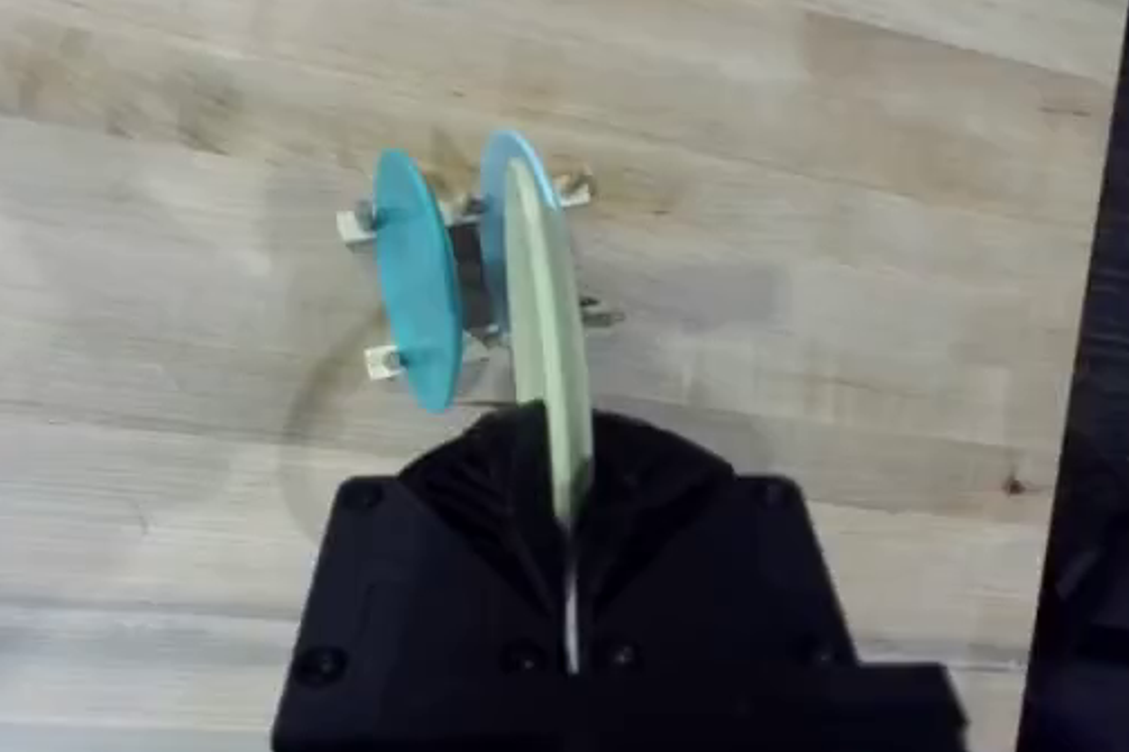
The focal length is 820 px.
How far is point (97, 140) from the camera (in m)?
0.384
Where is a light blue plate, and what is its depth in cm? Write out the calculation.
Position in the image: (420, 295)
Endpoints: (400, 151), (437, 409)
Size in the image = sqrt((437 - 400)**2 + (409 - 151)**2) = 261 px
Actual size ~ 10.7 cm
Distance from the camera = focal length * actual size / size in the image = 820 * 10.7 / 261 = 33.6 cm
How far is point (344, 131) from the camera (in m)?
0.407
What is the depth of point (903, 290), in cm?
47.7
